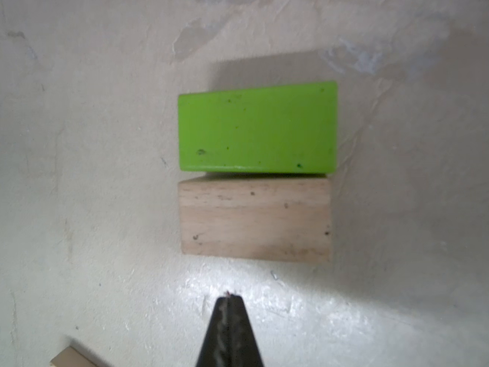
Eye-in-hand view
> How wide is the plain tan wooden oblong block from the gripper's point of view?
Approx. 29 mm
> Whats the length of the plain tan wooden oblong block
Approx. 59 mm
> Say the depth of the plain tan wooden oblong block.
Approx. 95 mm
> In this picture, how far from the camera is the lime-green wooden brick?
Approx. 92 mm
